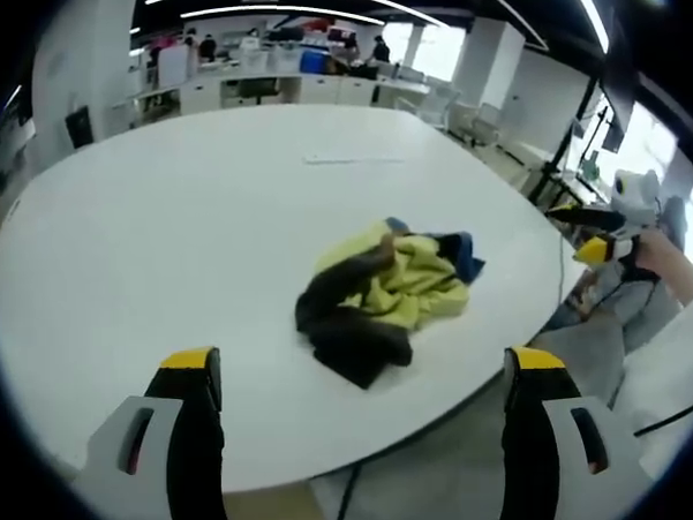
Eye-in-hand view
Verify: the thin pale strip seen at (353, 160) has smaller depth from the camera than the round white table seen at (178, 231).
No.
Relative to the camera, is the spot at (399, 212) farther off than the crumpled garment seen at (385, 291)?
Yes.
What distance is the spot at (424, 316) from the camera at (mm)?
314 mm.
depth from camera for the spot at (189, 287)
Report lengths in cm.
29.4 cm.
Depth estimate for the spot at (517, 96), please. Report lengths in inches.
123.8 in.
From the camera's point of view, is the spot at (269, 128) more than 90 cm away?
No.
